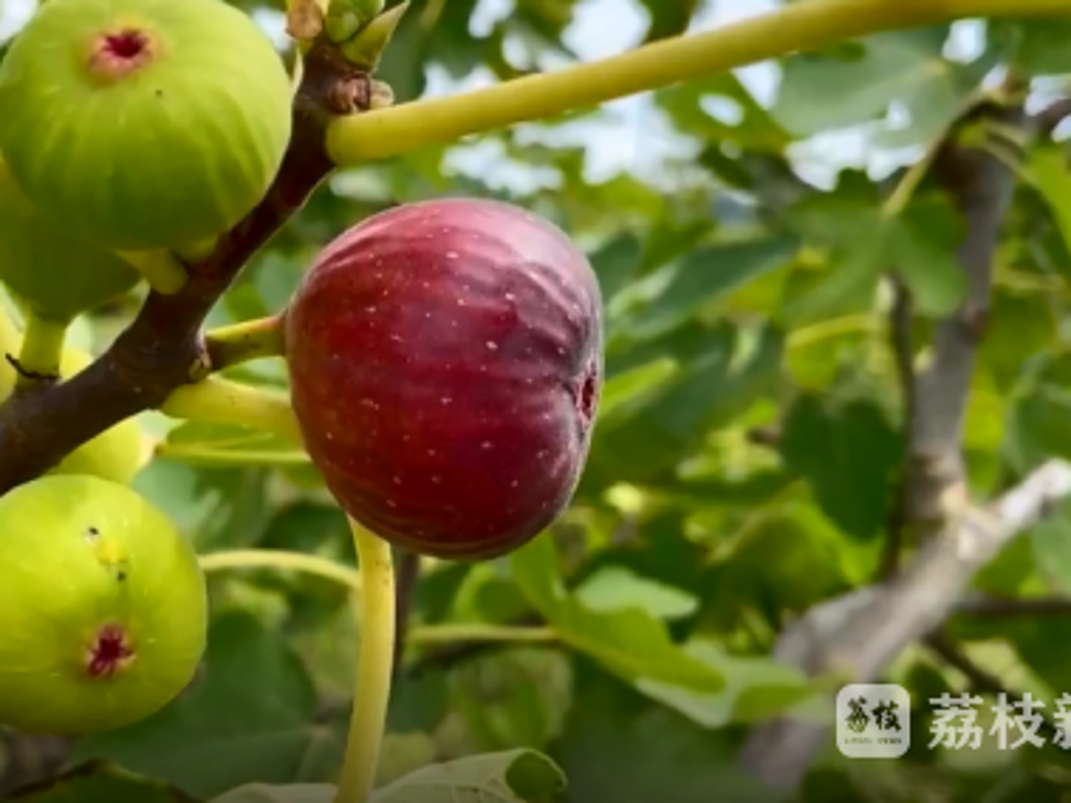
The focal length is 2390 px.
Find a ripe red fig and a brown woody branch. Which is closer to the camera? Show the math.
Ripe red fig: at (447, 374), depth ≈ 32.6 cm
Brown woody branch: at (24, 422), depth ≈ 36.3 cm
Comparison: 32.6 < 36.3
Closer: ripe red fig
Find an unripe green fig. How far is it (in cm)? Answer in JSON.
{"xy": [142, 114], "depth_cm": 30.8}
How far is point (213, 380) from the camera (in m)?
0.357
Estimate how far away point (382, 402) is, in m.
0.327
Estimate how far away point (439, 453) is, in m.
0.327
